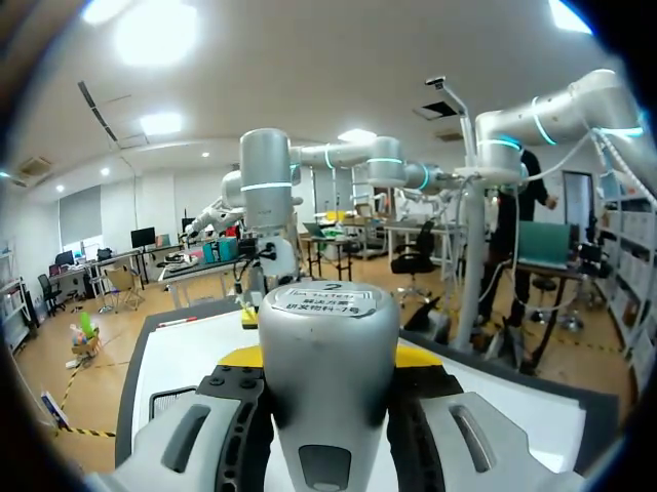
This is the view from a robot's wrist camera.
The z-distance from the camera to the surface at (190, 115) is 2.1m.
The estimated depth of the surface at (277, 158) from the camera is 0.4m.
In terms of distance to the camera, between the surface at (153, 203) and the surface at (446, 181) the larger belongs to the surface at (153, 203).
The image puts the surface at (217, 311) at a depth of 0.6m.
